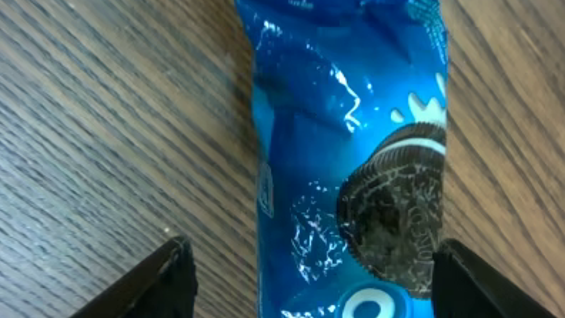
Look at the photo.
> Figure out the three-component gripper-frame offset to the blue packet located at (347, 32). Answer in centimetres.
0.7 cm to the right, 4.3 cm up and 2.3 cm forward
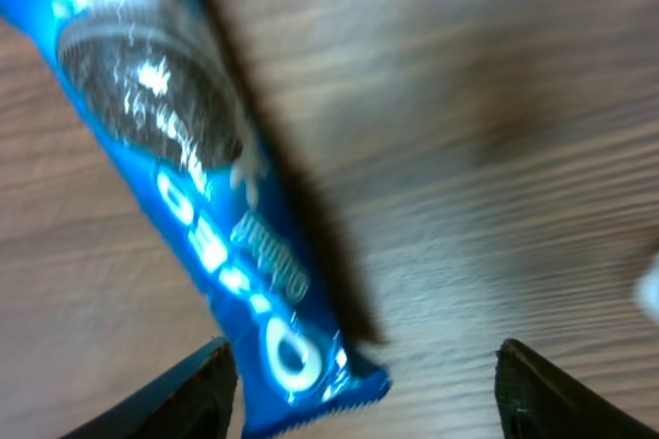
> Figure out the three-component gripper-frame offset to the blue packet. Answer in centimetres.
6.1 cm to the left, 6.8 cm up and 4.0 cm forward
